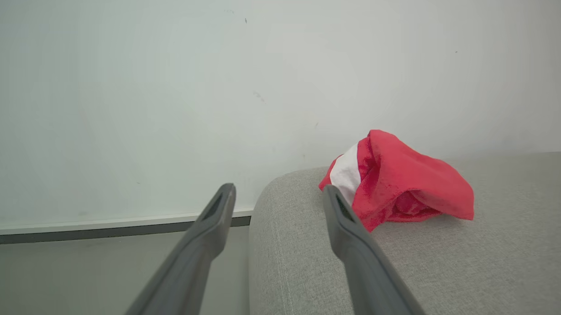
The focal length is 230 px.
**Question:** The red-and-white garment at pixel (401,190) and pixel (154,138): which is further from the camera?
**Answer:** pixel (154,138)

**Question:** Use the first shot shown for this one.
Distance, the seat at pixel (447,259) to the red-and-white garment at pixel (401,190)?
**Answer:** about 0.095 meters

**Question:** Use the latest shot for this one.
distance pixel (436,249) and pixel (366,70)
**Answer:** about 0.493 meters

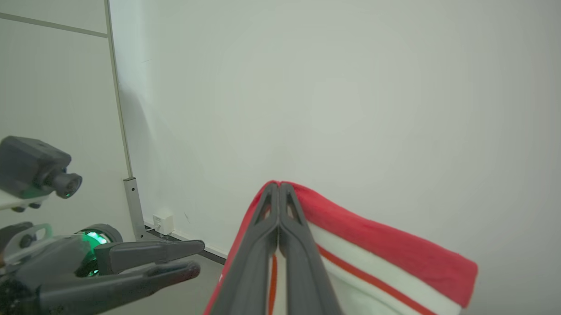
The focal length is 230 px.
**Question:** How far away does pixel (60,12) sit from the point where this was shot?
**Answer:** about 0.651 meters

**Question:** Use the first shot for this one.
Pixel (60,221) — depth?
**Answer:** about 0.660 meters

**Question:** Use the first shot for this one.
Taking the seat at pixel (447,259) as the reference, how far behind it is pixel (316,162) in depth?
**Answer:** about 0.481 meters

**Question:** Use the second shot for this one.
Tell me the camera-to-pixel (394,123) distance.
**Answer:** about 0.543 meters

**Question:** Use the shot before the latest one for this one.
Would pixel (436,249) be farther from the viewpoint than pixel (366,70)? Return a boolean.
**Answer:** false

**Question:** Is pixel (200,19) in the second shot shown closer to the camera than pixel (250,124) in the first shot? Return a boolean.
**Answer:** false

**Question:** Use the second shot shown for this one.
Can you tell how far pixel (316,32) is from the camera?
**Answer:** about 0.593 meters

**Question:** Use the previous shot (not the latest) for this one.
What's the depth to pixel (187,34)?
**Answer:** about 0.508 meters

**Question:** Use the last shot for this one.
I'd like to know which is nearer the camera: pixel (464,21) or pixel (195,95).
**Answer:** pixel (464,21)

